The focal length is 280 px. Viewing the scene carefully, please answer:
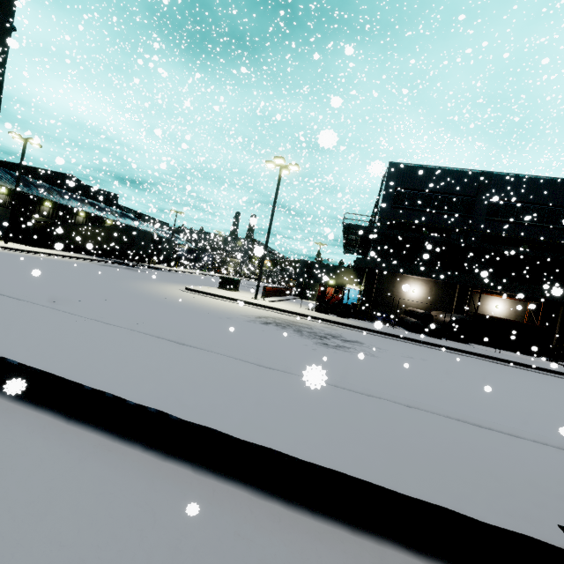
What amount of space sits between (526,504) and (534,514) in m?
0.15

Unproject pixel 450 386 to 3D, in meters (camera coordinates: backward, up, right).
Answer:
(-8.02, -2.97, 4.80)

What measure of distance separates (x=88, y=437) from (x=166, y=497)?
1309 mm

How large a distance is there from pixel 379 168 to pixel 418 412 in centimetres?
439

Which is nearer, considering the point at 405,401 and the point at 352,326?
the point at 405,401

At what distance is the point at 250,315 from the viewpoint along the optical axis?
14055 mm

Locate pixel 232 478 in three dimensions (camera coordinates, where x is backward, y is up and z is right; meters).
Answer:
(-3.03, -2.12, -0.54)

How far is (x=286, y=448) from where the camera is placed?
3.00m

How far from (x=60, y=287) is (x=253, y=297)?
1254 cm

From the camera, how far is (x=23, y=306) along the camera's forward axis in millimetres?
6430

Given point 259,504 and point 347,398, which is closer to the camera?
point 259,504

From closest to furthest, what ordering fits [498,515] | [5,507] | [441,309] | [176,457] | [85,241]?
[5,507] → [498,515] → [176,457] → [441,309] → [85,241]

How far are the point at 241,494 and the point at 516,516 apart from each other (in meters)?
2.62

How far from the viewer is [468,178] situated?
25734 mm

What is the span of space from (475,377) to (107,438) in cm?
1116

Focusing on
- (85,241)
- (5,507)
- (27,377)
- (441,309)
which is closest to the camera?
(5,507)

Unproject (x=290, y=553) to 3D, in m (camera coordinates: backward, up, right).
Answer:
(-2.34, -2.25, 0.07)

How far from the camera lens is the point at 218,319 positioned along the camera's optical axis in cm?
1112

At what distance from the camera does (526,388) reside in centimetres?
988

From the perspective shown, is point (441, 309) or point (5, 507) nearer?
point (5, 507)

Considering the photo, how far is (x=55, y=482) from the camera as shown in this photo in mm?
2568

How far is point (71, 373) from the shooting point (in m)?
3.71

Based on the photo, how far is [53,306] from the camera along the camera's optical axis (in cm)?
683
